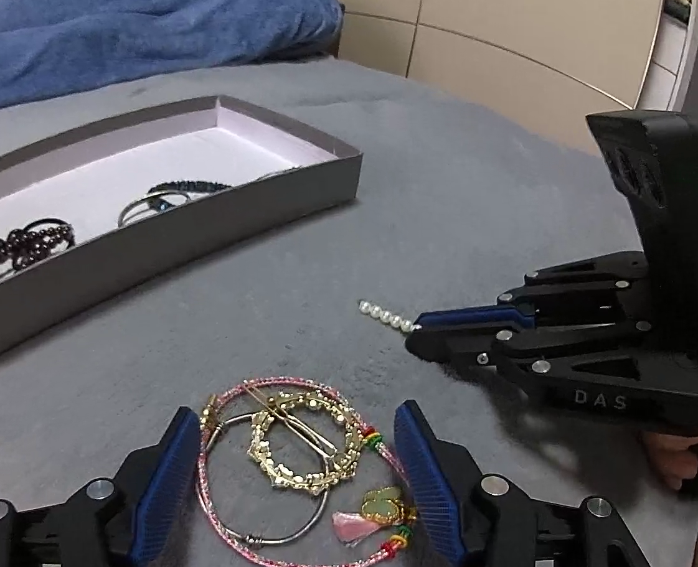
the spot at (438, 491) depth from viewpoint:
75 millimeters
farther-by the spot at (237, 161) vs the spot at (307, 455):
171 millimeters
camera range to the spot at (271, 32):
799 millimeters
